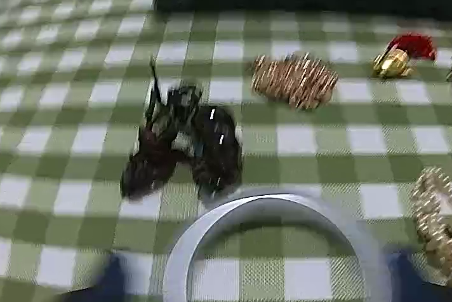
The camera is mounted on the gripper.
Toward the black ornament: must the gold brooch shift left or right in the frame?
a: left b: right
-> a
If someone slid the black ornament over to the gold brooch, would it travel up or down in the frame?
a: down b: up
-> b
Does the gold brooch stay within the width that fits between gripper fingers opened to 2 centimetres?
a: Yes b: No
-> b
